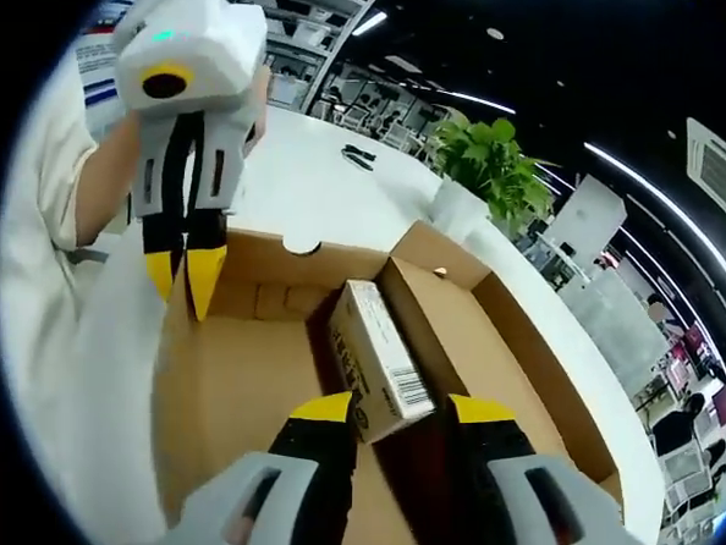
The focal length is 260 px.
<question>Which is farther from the spot the photo was taken from, the potted plant seen at (x=488, y=166) or the small packet seen at (x=374, y=362)?</question>
<answer>The potted plant</answer>
<question>Who is nearer to the camera, the spot at pixel (x=578, y=308) or the white table seen at (x=311, y=191)?</question>
<answer>The white table seen at (x=311, y=191)</answer>
<question>How far into the scene is the spot at pixel (x=557, y=190), counting from the camera? A rough figure will do. Write numbers in words.</question>
<answer>Three thousand eight hundred eighty-one millimetres</answer>
<question>The spot at pixel (x=210, y=374): more than 360 millimetres from the lens or not?</question>
<answer>No</answer>
<question>How far is the spot at pixel (x=328, y=230) beyond the spot at pixel (x=412, y=282) as seen from the camera? A rough figure will do. Write numbers in words.</question>
<answer>One hundred eighty-five millimetres</answer>
